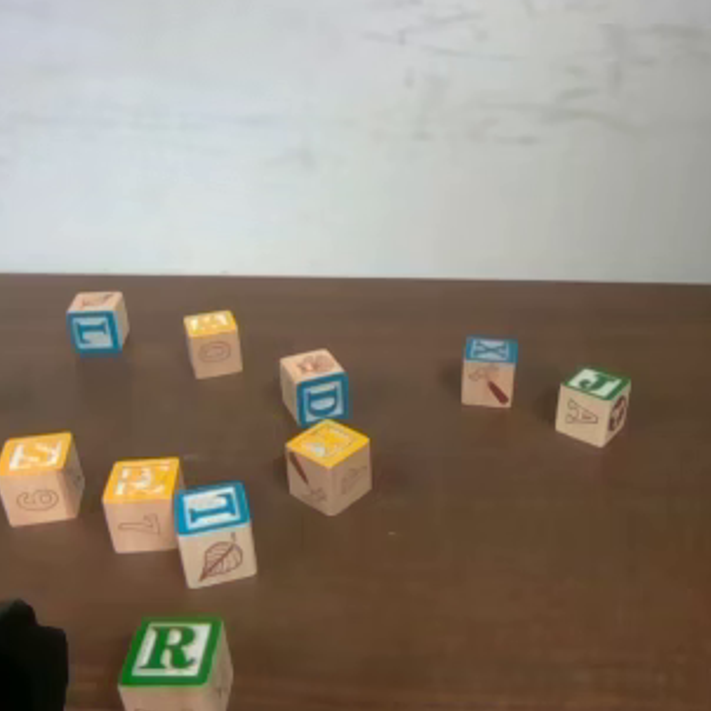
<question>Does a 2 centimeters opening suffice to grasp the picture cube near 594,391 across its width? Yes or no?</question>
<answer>No</answer>
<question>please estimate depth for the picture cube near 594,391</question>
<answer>41.9 centimeters</answer>
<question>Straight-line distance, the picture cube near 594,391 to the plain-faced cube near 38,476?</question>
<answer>28.3 centimeters</answer>
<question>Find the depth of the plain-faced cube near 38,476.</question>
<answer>35.4 centimeters</answer>
